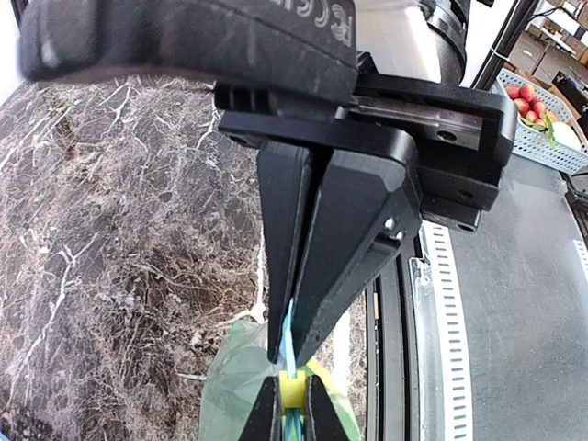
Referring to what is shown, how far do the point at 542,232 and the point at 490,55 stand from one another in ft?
1.19

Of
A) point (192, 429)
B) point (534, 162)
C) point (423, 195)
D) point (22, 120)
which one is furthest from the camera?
point (534, 162)

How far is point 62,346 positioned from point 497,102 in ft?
1.21

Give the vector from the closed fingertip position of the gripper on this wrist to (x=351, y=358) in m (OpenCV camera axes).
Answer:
(0.062, 0.081, 0.194)

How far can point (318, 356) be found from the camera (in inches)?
11.18

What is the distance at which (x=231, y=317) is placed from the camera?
0.30 m

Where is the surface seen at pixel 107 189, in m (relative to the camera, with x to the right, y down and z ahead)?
(-0.229, -0.041, 0.357)

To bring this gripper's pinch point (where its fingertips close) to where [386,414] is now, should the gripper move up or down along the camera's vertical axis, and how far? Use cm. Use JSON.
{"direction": "down", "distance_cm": 13.3}

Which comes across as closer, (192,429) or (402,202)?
(402,202)

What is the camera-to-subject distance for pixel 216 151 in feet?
1.36

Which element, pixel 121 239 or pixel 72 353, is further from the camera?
pixel 121 239

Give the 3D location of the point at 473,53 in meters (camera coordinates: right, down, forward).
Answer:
(0.386, -0.346, 0.505)

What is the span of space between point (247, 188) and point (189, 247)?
4.12 inches

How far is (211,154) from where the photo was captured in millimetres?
411

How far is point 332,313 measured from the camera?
0.376 ft

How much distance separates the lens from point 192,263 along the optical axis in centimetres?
32.2

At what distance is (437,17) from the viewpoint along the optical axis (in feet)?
0.30

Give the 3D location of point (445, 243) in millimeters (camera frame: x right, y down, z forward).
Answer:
(207, 29, 375)

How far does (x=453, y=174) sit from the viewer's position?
8.6cm

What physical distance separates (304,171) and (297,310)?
4.4 cm

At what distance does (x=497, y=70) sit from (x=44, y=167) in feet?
2.72

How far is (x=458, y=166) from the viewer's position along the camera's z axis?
85 millimetres

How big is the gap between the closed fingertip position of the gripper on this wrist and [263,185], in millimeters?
67

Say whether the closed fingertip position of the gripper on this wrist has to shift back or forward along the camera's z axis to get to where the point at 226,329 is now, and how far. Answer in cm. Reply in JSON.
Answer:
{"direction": "forward", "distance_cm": 19.6}

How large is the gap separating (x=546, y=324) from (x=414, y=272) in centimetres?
23.6

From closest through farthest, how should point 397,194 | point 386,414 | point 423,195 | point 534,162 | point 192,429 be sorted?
1. point 397,194
2. point 423,195
3. point 192,429
4. point 386,414
5. point 534,162
